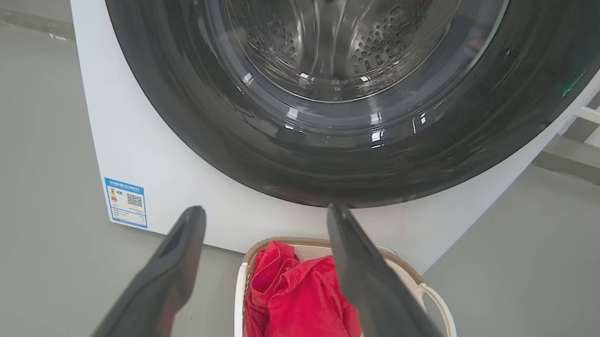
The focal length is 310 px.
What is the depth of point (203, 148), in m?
0.425
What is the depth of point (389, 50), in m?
0.376
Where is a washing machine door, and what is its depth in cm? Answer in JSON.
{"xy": [379, 159], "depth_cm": 40.4}
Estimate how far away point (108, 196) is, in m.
0.576
